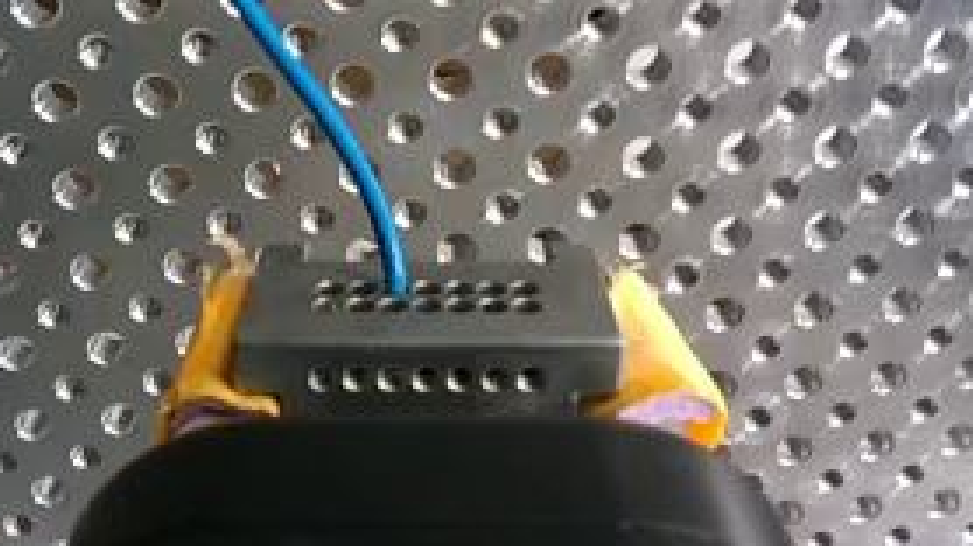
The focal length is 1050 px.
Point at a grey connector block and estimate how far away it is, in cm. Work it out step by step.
Pixel: (502, 337)
Endpoints: (239, 330), (617, 330)
Span in the image = 617 - 239 = 378 px
Real span ≈ 4.0 cm
Distance = focal length * real span / span in the image = 1050 * 4.0 / 378 = 11.1 cm
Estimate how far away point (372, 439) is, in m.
0.082
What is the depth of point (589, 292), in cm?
11.7
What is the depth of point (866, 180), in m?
0.228
